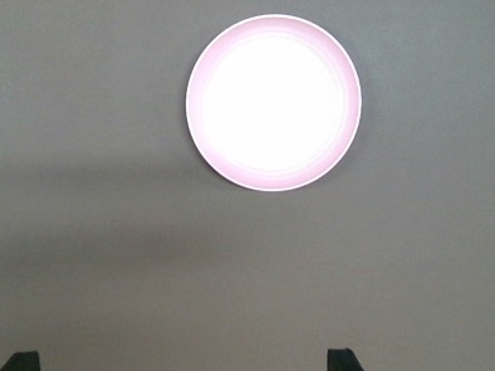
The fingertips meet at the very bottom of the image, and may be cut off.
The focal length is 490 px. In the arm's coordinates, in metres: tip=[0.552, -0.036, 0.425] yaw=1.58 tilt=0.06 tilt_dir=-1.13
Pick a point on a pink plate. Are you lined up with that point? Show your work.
Pink plate: at (274, 101)
Going straight down, the gripper lands at: (222, 181)
Offset right in the image ~ 0.063 m
Offset up in the image ~ 0.095 m
Image right, in the arm's axes = (cos(yaw), sin(yaw)) = (cos(1.58), sin(1.58)) = (-0.009, 1.000)
Image up, in the arm's axes = (-sin(yaw), cos(yaw)) = (-1.000, -0.009)
Move = offset right * image right + offset up * image up = 0.063 * (-0.009, 1.000) + 0.095 * (-1.000, -0.009) = (-0.096, 0.062) m
New position = tip + move = (0.552, -0.036) + (-0.096, 0.062) = (0.456, 0.026) m
Length of the move = sqrt((-0.096)**2 + 0.062**2) = 0.114 m
Lined up (within 0.02 m)? 0.114 >= 0.02, so no
